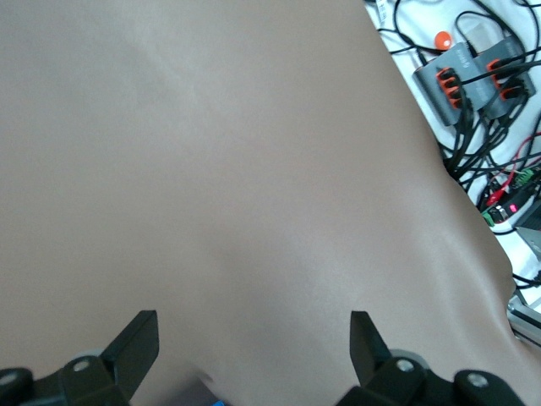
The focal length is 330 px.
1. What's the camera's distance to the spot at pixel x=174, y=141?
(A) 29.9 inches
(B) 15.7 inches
B
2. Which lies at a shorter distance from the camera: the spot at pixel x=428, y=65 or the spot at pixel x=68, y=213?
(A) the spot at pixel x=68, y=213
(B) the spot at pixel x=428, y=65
A
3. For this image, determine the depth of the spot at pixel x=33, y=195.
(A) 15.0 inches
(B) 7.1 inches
A
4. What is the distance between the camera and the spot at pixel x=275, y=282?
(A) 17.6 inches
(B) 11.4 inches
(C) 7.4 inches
A
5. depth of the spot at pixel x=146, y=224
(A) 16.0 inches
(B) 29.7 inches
A
